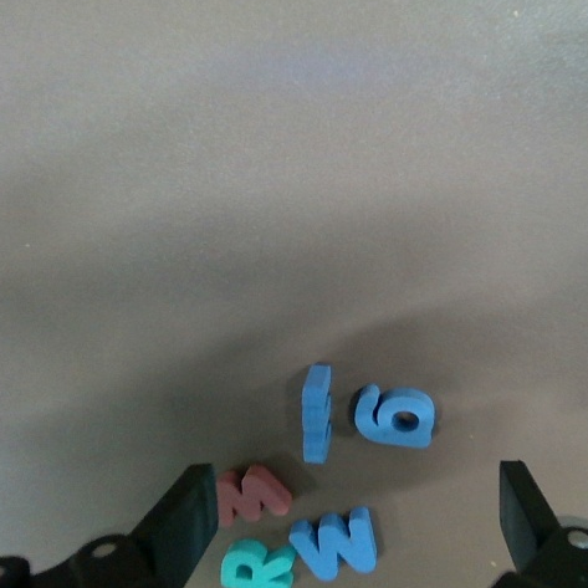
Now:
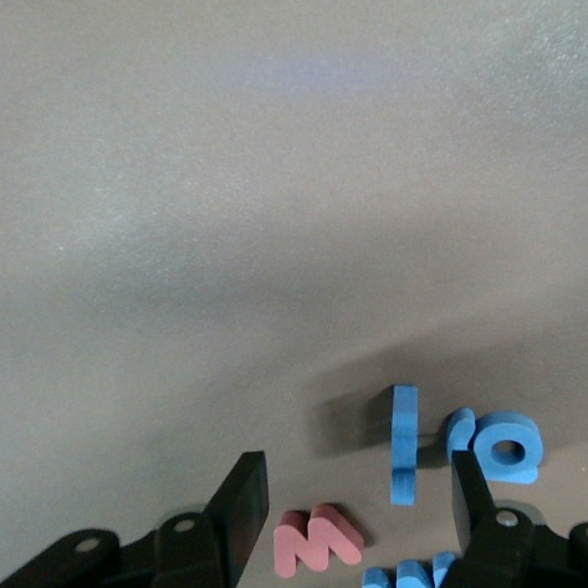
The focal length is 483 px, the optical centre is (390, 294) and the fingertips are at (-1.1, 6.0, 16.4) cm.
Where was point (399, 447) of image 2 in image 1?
[310, 415]
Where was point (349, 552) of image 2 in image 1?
[277, 505]
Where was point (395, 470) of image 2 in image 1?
[307, 434]
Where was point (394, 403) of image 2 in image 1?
[307, 379]
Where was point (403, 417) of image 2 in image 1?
[315, 390]
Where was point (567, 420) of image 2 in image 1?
[462, 395]
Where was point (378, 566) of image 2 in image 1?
[304, 517]
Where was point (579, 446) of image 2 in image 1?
[469, 417]
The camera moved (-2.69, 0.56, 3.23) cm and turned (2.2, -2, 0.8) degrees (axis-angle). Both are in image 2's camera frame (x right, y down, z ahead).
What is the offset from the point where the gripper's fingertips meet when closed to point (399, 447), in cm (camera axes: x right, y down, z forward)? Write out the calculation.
Same point in image 1: (310, 415)
Lens distortion: small
Corrected for the turn = (310, 415) rotated by (-2.2, 2, -0.8) degrees = (328, 435)
Parallax in x = 328 − 399 = -71 px
Pixels from centre = 328 − 390 = -62 px
Depth = (focal length × move right − pixels from centre × move ahead) / parallax = (483 × (-2.69) − (-62) × 3.23) / (-71) = (-1299.27 − (-200.26)) / (-71) = -1099.01 / (-71) = 15.5 cm
Right of the camera = (x − centre x) × depth / focal length = (399 − 390) × 15.5 / 483 = 0.3 cm
Down from the camera = (y − centre y) × depth / focal length = (447 − 294) × 15.5 / 483 = 4.9 cm
From the fingertips = (right, down, depth) − fingertips = (0.3, 4.9, 15.5) − (-1.1, 6.0, 16.4) = (1.4, -1.1, -0.9) cm
Between the fingers? maybe
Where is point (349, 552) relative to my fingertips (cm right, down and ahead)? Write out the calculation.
Same point in image 1: (277, 505)
Lens distortion: small
Corrected for the turn = (277, 505) rotated by (-2.2, 2, -0.8) degrees = (296, 527)
Parallax in x = 296 − 349 = -53 px
Pixels from centre = 296 − 390 = -94 px
Depth = (focal length × move right − pixels from centre × move ahead) / parallax = (483 × (-2.69) − (-94) × 3.23) / (-53) = (-1299.27 − (-303.62)) / (-53) = -995.65 / (-53) = 18.8 cm
Right of the camera ≈ -1.6 cm
Down from the camera ≈ 10.2 cm
From the fingertips = (right, down, depth) − fingertips = (-1.6, 10.2, 18.8) − (-1.1, 6.0, 16.4) = (-0.5, 4.2, 2.4) cm
Between the fingers? no
